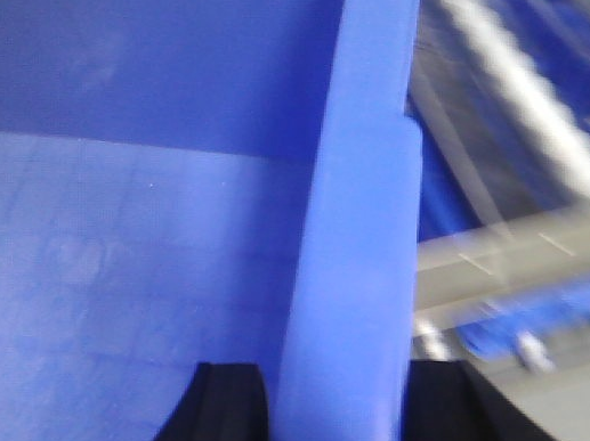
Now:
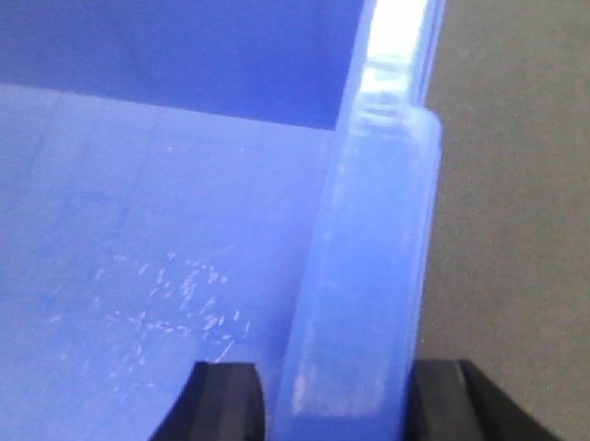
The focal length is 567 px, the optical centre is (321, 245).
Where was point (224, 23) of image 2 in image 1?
[213, 66]
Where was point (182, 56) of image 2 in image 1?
[168, 96]
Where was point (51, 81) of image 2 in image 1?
[32, 118]
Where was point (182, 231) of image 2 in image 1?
[168, 267]
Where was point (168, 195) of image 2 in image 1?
[153, 231]
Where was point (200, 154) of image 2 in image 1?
[185, 189]
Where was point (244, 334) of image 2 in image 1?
hidden
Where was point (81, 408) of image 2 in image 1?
out of view
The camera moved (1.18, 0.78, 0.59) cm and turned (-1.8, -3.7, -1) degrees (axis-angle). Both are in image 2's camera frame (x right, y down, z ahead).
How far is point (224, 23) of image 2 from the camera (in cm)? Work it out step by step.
In image 1: (213, 66)
Lens distortion: small
With the camera's turn undone = (213, 66) rotated by (1.8, 3.7, 1) degrees = (253, 47)
Parallax in x = 253 - 224 = 29 px
Pixels from centre = 253 - 321 = -68 px
Depth = (focal length * move right - pixels from centre * move ahead) / parallax = (567 * 1.18 - (-68) * 0.59) / 29 = (669.06 - (-40.12)) / 29 = 709.18 / 29 = 24.5 cm
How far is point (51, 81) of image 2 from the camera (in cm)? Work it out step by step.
In image 1: (32, 118)
Lens distortion: small
With the camera's turn undone = (32, 118) rotated by (1.8, 3.7, 1) degrees = (77, 99)
Parallax in x = 77 - 51 = 26 px
Pixels from centre = 77 - 321 = -244 px
Depth = (focal length * move right - pixels from centre * move ahead) / parallax = (567 * 1.18 - (-244) * 0.59) / 26 = (669.06 - (-143.96)) / 26 = 813.02 / 26 = 31.3 cm
